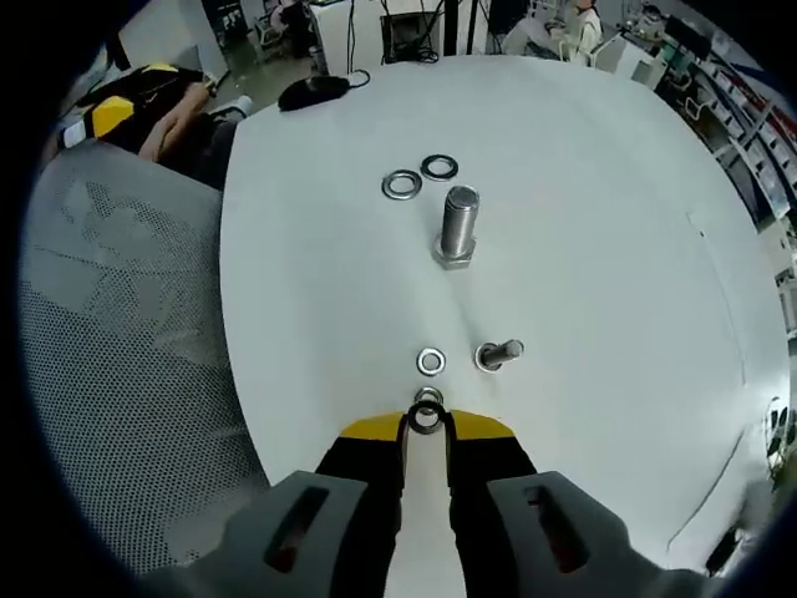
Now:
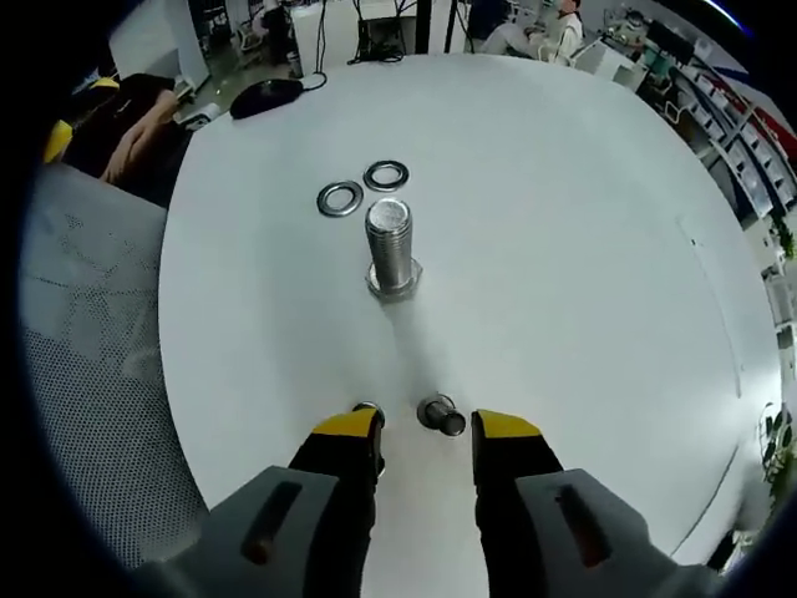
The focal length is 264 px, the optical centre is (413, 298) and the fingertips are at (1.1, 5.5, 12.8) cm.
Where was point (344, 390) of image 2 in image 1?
[410, 354]
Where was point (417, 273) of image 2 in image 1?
[472, 247]
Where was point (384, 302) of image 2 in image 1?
[446, 268]
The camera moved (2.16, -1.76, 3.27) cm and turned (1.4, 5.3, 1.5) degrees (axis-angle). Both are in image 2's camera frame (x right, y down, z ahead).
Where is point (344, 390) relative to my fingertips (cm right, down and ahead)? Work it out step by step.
In image 1: (410, 354)
Lens distortion: too large to triangulate
Depth by eye ≈ 13.3 cm
Right of the camera ≈ -3.8 cm
Down from the camera ≈ 5.0 cm
Offset = (right, down, depth) − fingertips = (-3.8, 5.0, 13.3) − (1.1, 5.5, 12.8) = (-4.9, -0.5, 0.5) cm
If I closed now, would that point be between the fingertips? maybe
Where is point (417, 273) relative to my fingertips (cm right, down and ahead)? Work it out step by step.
In image 1: (472, 247)
Lens distortion: too large to triangulate
Depth by eye ≈ 14.5 cm
Right of the camera = (x − centre x) × depth ÷ focal length = (417 − 413) × 14.5 ÷ 264 = 0.2 cm
Down from the camera = (y − centre y) × depth ÷ focal length = (273 − 298) × 14.5 ÷ 264 = -1.4 cm
Offset = (right, down, depth) − fingertips = (0.2, -1.4, 14.5) − (1.1, 5.5, 12.8) = (-0.9, -6.9, 1.7) cm
If I closed now, would that point be between the fingertips? no
